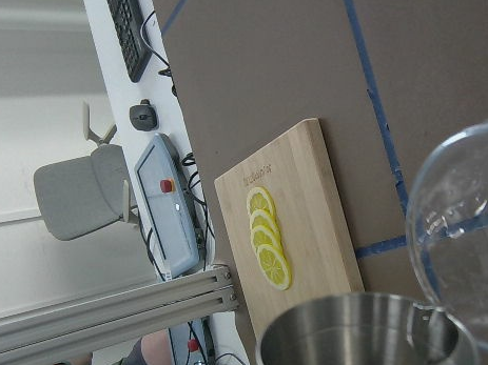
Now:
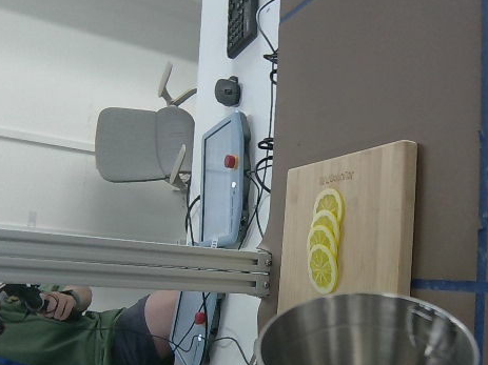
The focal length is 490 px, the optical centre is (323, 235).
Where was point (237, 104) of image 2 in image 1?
[156, 126]
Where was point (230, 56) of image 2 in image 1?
[134, 80]
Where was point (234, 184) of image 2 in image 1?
[178, 206]
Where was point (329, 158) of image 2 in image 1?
[246, 157]
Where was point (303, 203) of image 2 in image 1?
[237, 209]
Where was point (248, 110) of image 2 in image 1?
[168, 130]
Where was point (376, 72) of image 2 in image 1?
[259, 58]
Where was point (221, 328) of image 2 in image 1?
[217, 347]
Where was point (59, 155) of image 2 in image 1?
[9, 231]
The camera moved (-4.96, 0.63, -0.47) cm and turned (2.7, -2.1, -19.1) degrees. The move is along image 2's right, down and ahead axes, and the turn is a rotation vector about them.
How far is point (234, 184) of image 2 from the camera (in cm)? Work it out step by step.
Same point in image 1: (178, 206)
Lens distortion: small
Without the rotation = (178, 206) rotated by (-2.7, 2.1, 19.1) degrees = (211, 187)
Disparity in x = 211 - 234 = -23 px
Pixels from centre = 211 - 323 = -112 px
Depth = (focal length × move right - pixels from centre × move ahead) / disparity = (490 × (-4.96) - (-112) × (-0.47)) / (-23) = (-2430.4 - 52.64) / (-23) = -2483.04 / (-23) = 108.0 cm
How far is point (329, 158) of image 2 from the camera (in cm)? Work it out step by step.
Same point in image 1: (246, 157)
Lens distortion: small
Without the rotation = (246, 157) rotated by (-2.7, 2.1, 19.1) degrees = (290, 163)
Disparity in x = 290 - 329 = -39 px
Pixels from centre = 290 - 323 = -33 px
Depth = (focal length × move right - pixels from centre × move ahead) / disparity = (490 × (-4.96) - (-33) × (-0.47)) / (-39) = (-2430.4 - 15.51) / (-39) = -2445.91 / (-39) = 62.7 cm
